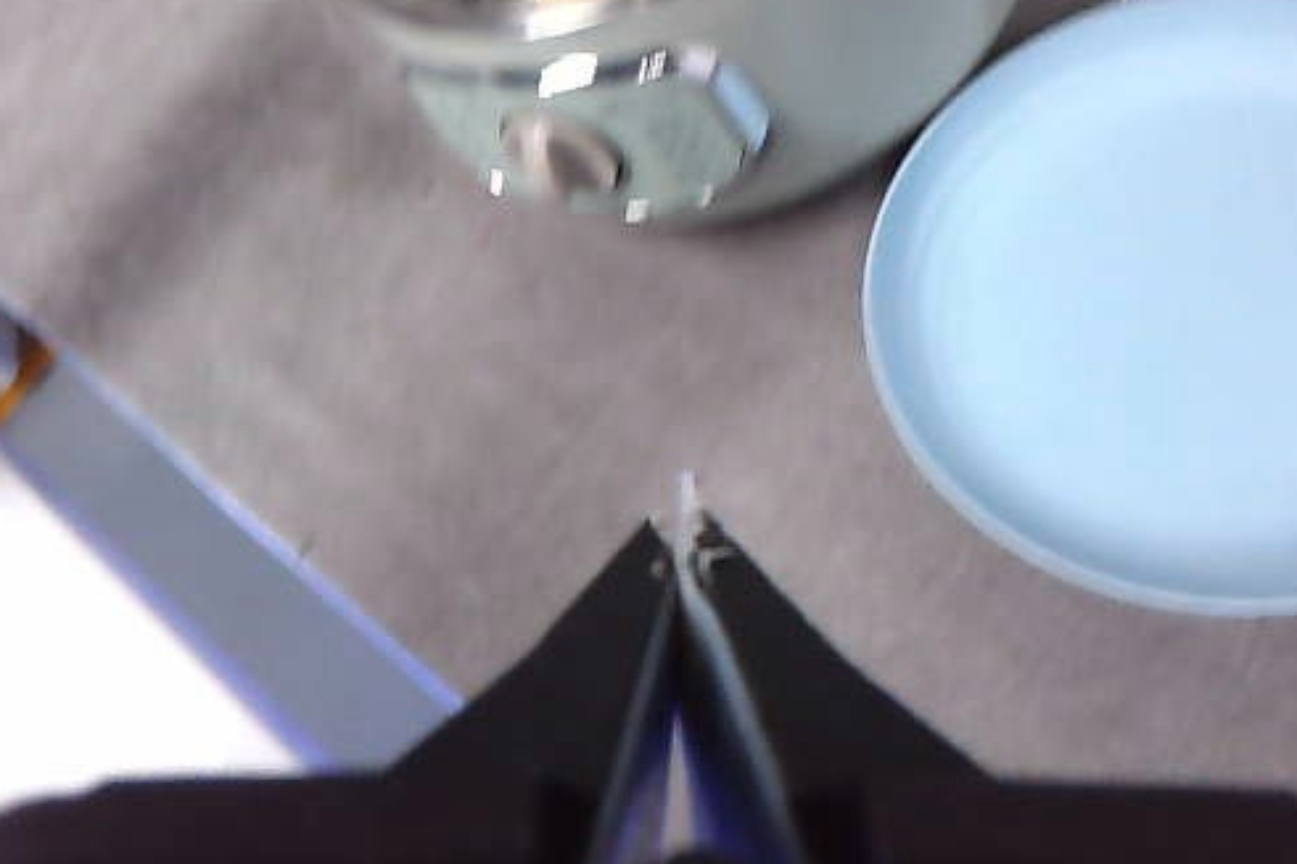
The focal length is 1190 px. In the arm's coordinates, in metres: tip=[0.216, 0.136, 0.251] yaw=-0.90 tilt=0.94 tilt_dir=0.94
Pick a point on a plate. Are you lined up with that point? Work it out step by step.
Plate: at (1184, 268)
Going straight down, the gripper lands at: (962, 821)
Offset right in the image ≈ 0.086 m
Offset up in the image ≈ 0.155 m
Image right, in the arm's axes = (cos(yaw), sin(yaw)) = (cos(-0.90), sin(-0.90)) = (0.622, -0.783)
Image up, in the arm's axes = (-sin(yaw), cos(yaw)) = (0.783, 0.622)
Move = offset right × image right + offset up × image up = 0.086 × (0.622, -0.783) + 0.155 × (0.783, 0.622) = (0.175, 0.029) m
Target = tip + move = (0.216, 0.136) + (0.175, 0.029) = (0.391, 0.165) m
Distance to move = √(0.175² + 0.029²) = 0.177 m
Lined up (within 0.02 m)? 0.177 ≥ 0.02, so no
